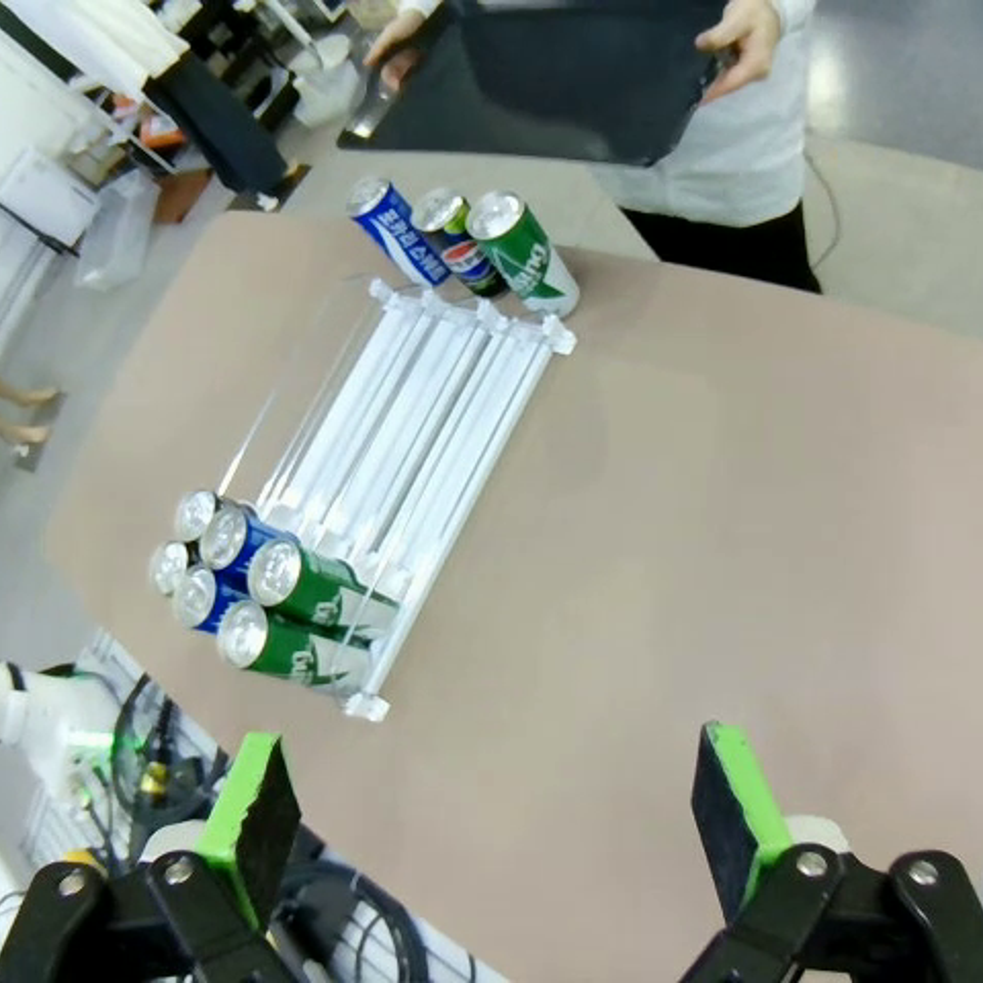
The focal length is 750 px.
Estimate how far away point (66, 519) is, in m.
0.958
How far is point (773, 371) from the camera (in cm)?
56.4
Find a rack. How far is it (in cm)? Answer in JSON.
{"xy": [375, 482], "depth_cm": 69.6}
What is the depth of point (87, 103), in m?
3.321
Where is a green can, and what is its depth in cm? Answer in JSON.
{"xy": [506, 230], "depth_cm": 56.5}
